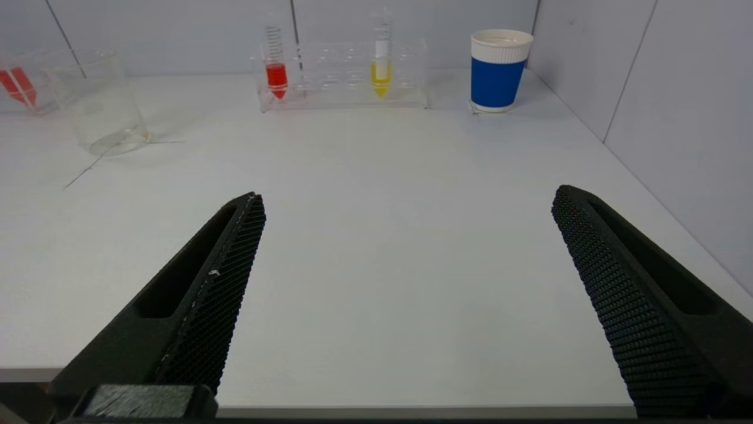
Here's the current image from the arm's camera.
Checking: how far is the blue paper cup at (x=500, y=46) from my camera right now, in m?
~0.457 metres.
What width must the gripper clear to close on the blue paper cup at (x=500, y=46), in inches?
~2.5 inches.
